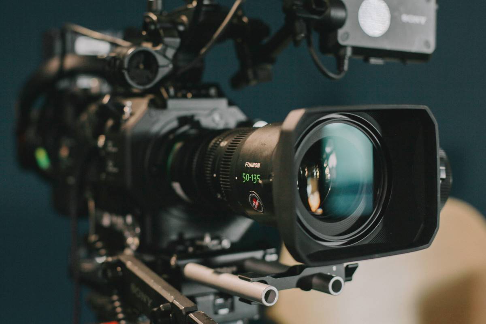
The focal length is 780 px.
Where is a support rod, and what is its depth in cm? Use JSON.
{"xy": [231, 284], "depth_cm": 63.3}
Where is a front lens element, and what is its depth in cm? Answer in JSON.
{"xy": [338, 173], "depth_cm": 63.0}
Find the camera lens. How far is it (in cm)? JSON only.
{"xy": [316, 165], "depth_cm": 61.7}
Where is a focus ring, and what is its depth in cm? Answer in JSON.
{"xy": [229, 160], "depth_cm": 67.1}
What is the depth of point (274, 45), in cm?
76.0
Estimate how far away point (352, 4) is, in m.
0.685
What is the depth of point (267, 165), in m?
0.590
